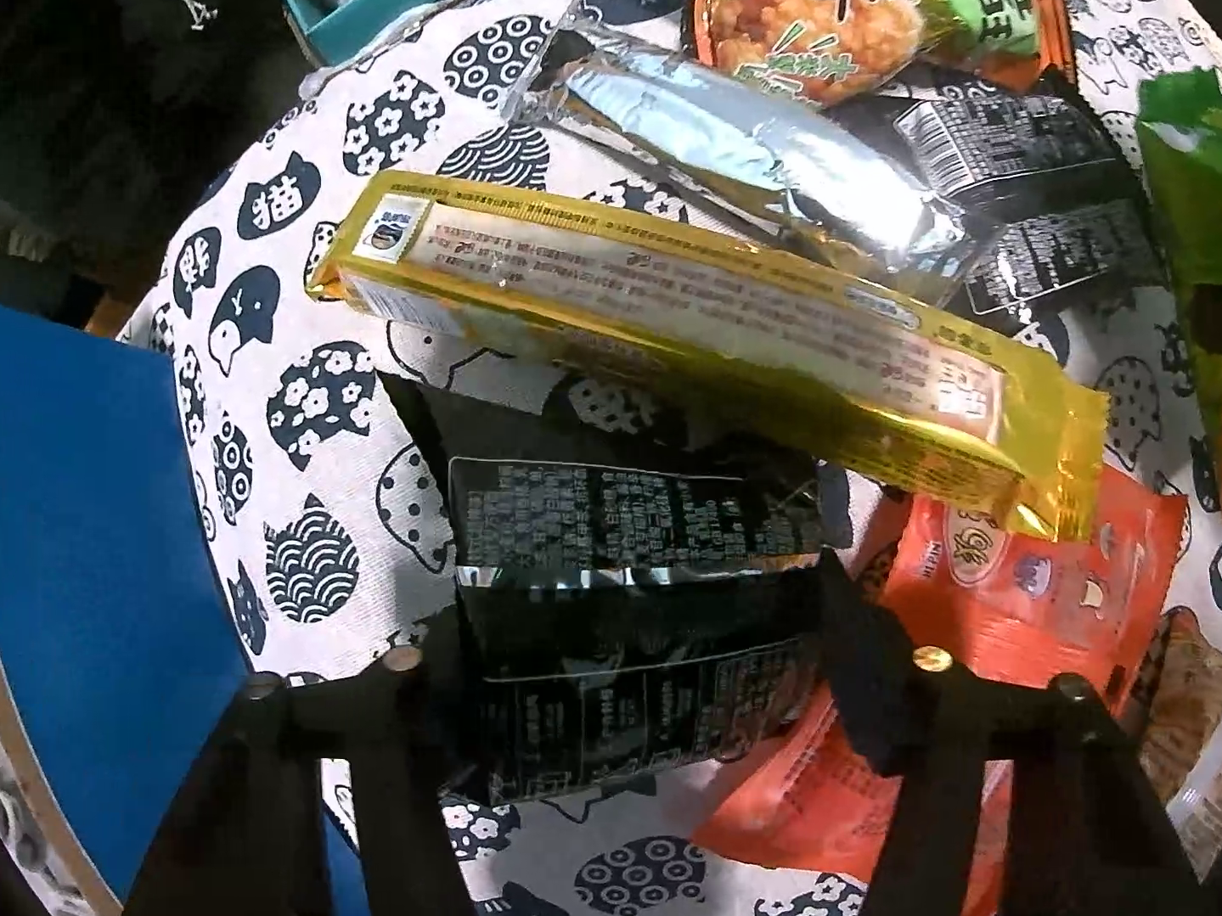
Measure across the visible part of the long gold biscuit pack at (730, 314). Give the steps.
Physical size ≈ 3.5 cm
Edges: (701, 402), (754, 244)
Apparent size = √((754 - 701)² + (402 - 244)²) = 167 px
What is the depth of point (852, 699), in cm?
7.3
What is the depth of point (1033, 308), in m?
0.118
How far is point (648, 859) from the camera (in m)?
0.115
